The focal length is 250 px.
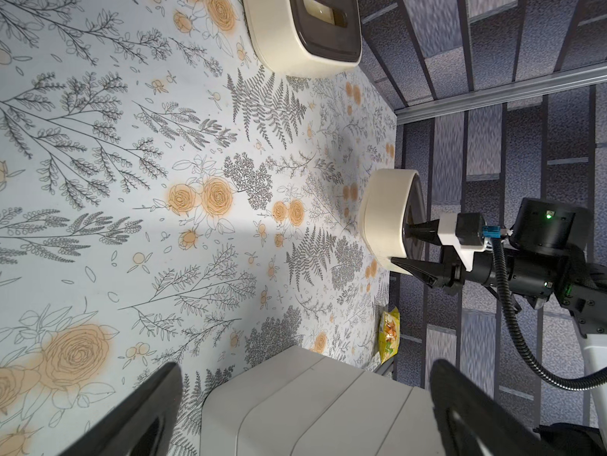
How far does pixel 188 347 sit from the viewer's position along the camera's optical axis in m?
0.267

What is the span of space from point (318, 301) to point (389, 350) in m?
0.352

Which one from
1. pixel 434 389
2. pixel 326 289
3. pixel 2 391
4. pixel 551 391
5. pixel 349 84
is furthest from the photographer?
pixel 551 391

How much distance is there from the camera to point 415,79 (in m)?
0.695

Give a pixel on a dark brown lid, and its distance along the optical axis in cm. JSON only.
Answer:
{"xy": [301, 35], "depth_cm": 29.0}

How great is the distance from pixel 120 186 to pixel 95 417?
17.4cm

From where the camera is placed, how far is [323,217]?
0.476 metres

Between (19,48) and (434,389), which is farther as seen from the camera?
(19,48)

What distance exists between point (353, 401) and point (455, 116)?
821 millimetres

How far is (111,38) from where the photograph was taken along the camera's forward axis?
0.204 m

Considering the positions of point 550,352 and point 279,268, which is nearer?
point 279,268

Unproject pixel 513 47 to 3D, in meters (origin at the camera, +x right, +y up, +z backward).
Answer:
(0.469, 0.377, -0.570)

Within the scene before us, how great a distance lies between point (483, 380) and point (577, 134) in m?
0.640

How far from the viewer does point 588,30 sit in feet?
1.693

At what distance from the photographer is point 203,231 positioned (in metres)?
0.277

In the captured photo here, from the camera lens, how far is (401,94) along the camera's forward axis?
77.3 cm

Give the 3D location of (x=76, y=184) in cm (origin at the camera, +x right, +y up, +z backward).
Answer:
(-16.9, 3.1, -19.0)

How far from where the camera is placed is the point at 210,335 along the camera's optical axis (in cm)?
28.8
